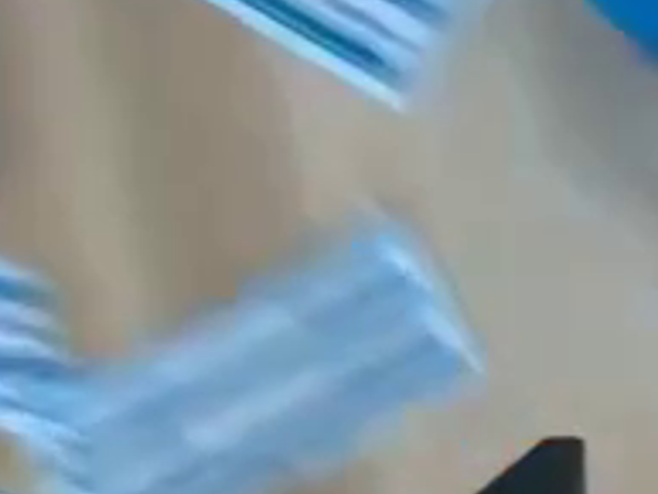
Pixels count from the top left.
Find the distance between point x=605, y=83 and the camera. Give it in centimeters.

About 26.0cm

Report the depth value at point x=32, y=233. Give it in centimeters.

About 27.8cm

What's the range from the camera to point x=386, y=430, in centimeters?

About 24.6cm

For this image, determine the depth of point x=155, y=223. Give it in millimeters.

About 273mm

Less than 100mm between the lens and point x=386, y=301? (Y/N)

N

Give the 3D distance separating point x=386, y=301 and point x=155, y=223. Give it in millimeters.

About 57mm

